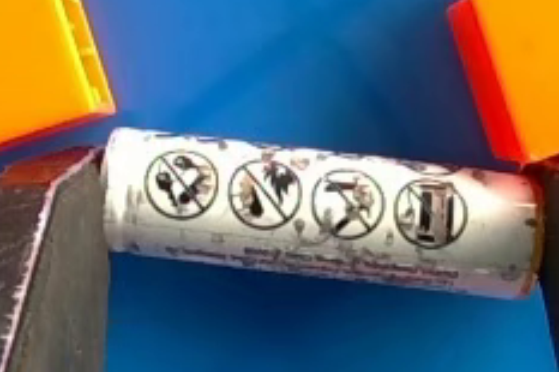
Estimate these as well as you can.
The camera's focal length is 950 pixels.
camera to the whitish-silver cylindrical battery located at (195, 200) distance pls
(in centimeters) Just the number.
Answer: 10.2
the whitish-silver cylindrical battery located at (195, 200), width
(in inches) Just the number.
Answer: 0.5
